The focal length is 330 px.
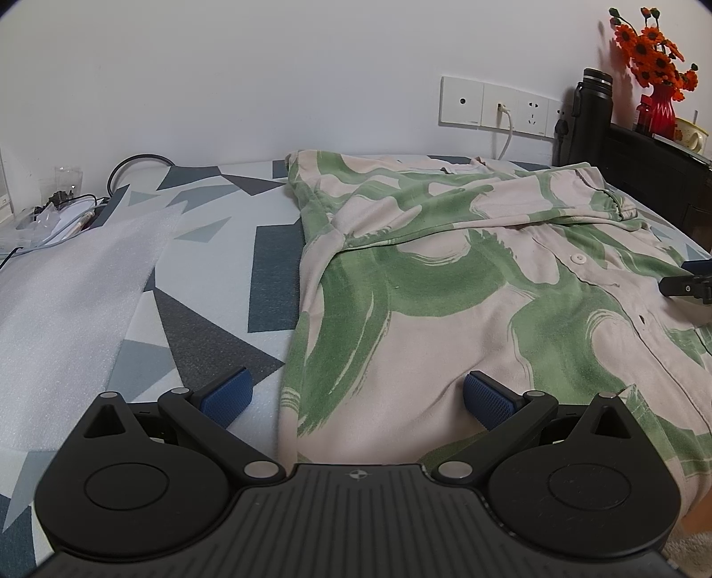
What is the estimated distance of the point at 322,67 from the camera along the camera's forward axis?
446 mm

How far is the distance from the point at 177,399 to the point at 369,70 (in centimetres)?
55.9

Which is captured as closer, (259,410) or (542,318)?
(259,410)

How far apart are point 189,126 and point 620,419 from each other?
61.8cm

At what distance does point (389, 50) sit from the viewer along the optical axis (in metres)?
0.445

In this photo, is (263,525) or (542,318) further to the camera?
(542,318)

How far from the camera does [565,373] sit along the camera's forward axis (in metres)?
0.149

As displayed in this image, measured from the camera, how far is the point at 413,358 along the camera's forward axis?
16.5cm

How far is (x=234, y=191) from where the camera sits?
38.7cm

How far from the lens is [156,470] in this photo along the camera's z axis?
5.3 cm

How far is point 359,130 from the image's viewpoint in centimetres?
52.5

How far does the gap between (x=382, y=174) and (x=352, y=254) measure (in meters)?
0.164

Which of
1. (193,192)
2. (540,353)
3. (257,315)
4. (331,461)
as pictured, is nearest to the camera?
(331,461)

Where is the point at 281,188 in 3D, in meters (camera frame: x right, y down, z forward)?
(-0.095, -0.129, 0.386)

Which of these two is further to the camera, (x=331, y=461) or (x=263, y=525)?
(x=331, y=461)

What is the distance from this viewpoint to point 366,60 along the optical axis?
0.451 meters

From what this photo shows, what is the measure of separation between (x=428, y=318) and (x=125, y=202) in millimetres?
471

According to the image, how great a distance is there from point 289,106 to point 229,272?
38.2cm

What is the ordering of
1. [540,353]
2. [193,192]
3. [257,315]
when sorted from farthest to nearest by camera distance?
[193,192], [257,315], [540,353]

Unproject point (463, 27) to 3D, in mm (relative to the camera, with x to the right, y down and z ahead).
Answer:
(190, -479, 427)

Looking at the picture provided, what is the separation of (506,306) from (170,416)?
190mm

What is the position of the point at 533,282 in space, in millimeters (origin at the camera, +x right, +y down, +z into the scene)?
(130, -8, 220)

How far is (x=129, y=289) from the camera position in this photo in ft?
0.702
